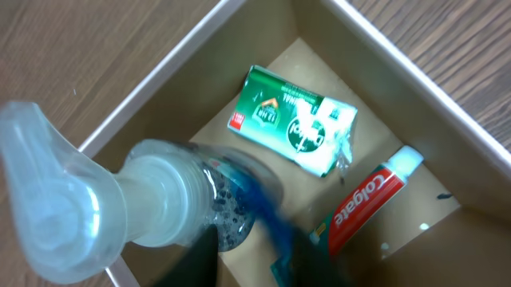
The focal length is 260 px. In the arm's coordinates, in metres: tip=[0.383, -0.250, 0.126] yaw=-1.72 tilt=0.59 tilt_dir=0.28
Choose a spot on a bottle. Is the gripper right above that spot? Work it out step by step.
Bottle: at (85, 210)
Spot straight below the gripper: (295, 195)
Offset right in the image: about -0.040 m
Offset up in the image: about 0.013 m, ignoring height (the point only appears below the landing spot because of the viewpoint)
Image right, in the arm's axes = (cos(yaw), sin(yaw)) = (cos(-1.72), sin(-1.72)) = (-0.149, -0.989)
Image up, in the arm's axes = (-sin(yaw), cos(yaw)) = (0.989, -0.149)
Move = offset right * image right + offset up * image up = -0.040 * (-0.149, -0.989) + 0.013 * (0.989, -0.149) = (0.019, 0.038) m
New position = tip + move = (0.383, -0.250) + (0.019, 0.038) = (0.402, -0.212) m
Length of the move = sqrt(0.019^2 + 0.038^2) = 0.042 m
Lined up (within 0.02 m)? 0.042 >= 0.02, so no
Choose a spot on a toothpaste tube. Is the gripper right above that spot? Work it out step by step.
Toothpaste tube: at (386, 182)
Spot straight below the gripper: (295, 195)
Offset right in the image: about 0.065 m
Offset up in the image: about 0.015 m
Image right, in the arm's axes = (cos(yaw), sin(yaw)) = (cos(-1.72), sin(-1.72)) = (-0.149, -0.989)
Image up, in the arm's axes = (-sin(yaw), cos(yaw)) = (0.989, -0.149)
Move = offset right * image right + offset up * image up = 0.065 * (-0.149, -0.989) + 0.015 * (0.989, -0.149) = (0.005, -0.067) m
New position = tip + move = (0.383, -0.250) + (0.005, -0.067) = (0.388, -0.317) m
Length of the move = sqrt(0.005^2 + (-0.067)^2) = 0.067 m
Lined up (within 0.02 m)? 0.067 >= 0.02, so no
